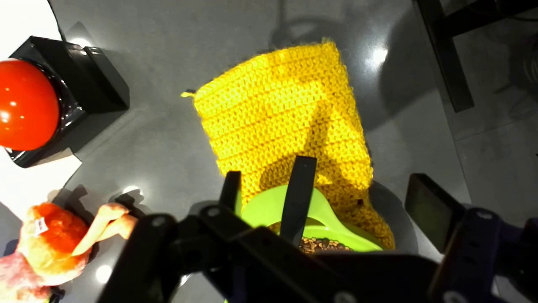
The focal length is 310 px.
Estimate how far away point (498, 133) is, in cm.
117.6
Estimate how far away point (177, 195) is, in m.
0.40
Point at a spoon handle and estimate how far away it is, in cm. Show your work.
Location: (299, 198)
Edges: (285, 197), (310, 203)
Span in the image = √((310 − 285)² + (203 − 197)²) = 26 px
Actual span ≈ 2.1 cm
Depth = focal length × actual span ÷ span in the image = 310 × 2.1 ÷ 26 = 25.0 cm
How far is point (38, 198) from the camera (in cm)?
42.5
